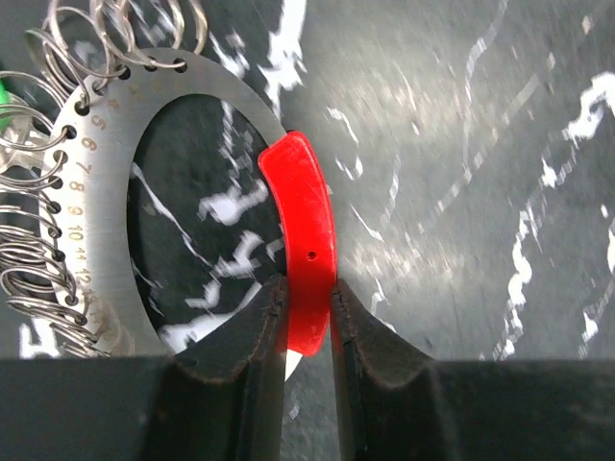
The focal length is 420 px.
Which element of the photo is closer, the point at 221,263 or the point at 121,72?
the point at 121,72

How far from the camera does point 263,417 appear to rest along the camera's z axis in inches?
2.61

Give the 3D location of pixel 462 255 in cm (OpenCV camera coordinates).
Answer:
(5.8, 1.0, 15.3)

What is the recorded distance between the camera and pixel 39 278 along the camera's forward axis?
0.140 m

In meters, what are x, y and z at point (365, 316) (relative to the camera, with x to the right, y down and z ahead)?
(0.014, 0.021, 0.102)

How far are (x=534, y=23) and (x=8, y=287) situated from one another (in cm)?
19.3

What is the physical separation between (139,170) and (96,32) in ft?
0.133

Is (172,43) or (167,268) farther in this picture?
(167,268)

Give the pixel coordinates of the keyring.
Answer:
(165, 90)

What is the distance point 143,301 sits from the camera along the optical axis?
0.148 metres

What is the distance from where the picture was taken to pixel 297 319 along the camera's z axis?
0.141 m

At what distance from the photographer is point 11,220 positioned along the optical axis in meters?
0.135

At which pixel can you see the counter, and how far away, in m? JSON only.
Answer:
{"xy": [511, 193], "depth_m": 0.147}

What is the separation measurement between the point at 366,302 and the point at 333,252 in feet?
0.103

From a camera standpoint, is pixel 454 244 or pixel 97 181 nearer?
pixel 97 181

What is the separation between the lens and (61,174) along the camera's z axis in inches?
5.00

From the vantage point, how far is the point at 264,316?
0.102 m

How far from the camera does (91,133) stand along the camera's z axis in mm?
126

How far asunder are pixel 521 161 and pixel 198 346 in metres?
0.123
